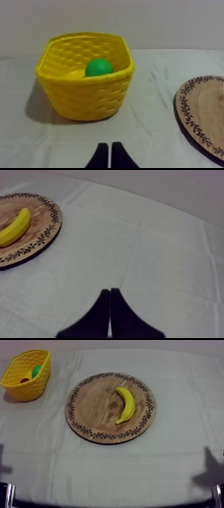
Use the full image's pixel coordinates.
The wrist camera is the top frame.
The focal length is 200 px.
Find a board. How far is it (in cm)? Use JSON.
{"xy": [212, 116], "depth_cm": 40.4}
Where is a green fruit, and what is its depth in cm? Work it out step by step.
Location: (99, 67)
Edges: (85, 68), (111, 65)
Size in pixels = sqrt((111 - 85)^2 + (68 - 65)^2) = 26 px
Real size: about 6.3 cm
Depth = focal length * real size / size in pixels = 200 * 6.3 / 26 = 48.5 cm
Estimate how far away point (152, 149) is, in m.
0.349
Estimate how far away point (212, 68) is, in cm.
58.1
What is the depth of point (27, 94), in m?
0.500
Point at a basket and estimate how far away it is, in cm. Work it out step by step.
Location: (86, 95)
Edges: (35, 72), (131, 80)
Size in pixels = sqrt((131 - 35)^2 + (80 - 72)^2) = 96 px
Real size: about 18.1 cm
Depth = focal length * real size / size in pixels = 200 * 18.1 / 96 = 37.7 cm
